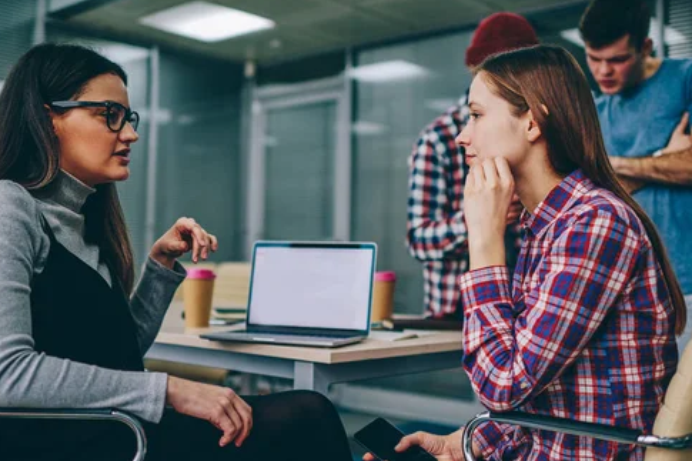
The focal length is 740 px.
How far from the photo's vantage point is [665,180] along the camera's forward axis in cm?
245

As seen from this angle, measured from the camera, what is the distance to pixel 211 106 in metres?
6.42

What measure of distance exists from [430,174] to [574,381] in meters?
1.38

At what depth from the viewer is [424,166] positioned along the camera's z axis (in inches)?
97.4

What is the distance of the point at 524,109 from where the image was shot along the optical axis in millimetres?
1291

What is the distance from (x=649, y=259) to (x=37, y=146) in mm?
1091

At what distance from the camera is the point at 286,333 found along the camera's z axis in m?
1.93

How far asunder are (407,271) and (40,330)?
4.40 m

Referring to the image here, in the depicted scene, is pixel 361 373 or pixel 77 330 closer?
pixel 77 330

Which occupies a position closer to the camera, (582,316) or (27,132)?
(582,316)

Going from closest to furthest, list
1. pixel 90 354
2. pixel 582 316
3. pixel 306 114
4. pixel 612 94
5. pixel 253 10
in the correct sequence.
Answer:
pixel 582 316 < pixel 90 354 < pixel 612 94 < pixel 253 10 < pixel 306 114

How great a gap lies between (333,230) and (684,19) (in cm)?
297

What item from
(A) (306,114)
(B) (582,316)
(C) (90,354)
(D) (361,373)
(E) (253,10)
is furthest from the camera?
(A) (306,114)

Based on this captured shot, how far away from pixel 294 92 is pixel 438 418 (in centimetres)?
302

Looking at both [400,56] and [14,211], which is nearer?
[14,211]

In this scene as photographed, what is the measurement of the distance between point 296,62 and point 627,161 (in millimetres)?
4353

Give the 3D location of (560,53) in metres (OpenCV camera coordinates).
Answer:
(0.38, -0.31, 1.32)

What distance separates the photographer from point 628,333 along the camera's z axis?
1.15 metres

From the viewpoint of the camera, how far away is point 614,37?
2.46 m

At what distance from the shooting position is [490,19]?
247cm

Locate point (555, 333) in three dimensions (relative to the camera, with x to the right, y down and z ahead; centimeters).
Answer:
(31, 15, 109)

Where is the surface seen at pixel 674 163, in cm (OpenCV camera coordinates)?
(107, -22, 245)

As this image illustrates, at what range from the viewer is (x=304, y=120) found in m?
6.35
